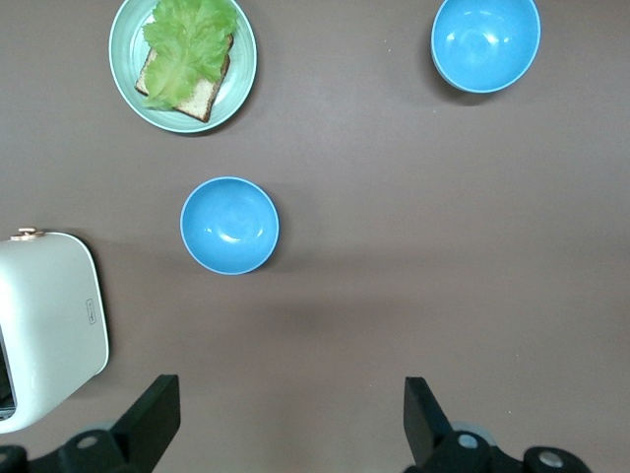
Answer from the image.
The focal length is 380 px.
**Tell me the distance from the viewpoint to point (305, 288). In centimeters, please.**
approx. 58.7 cm

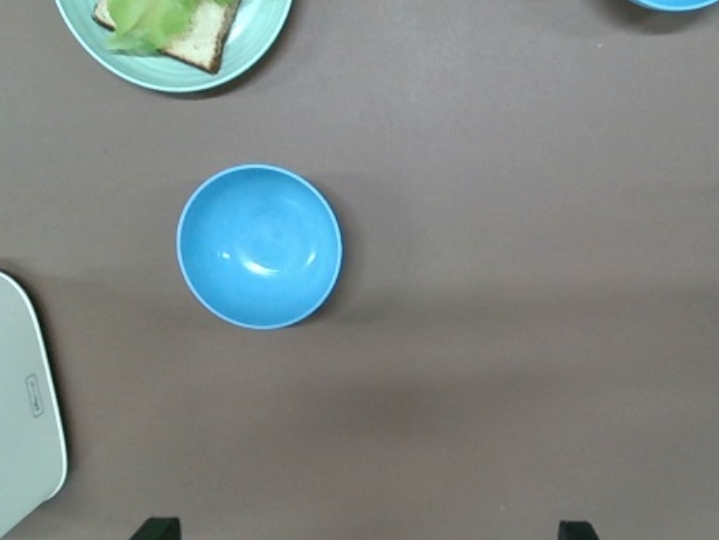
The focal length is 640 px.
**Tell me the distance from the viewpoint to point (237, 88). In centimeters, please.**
approx. 56.1 cm

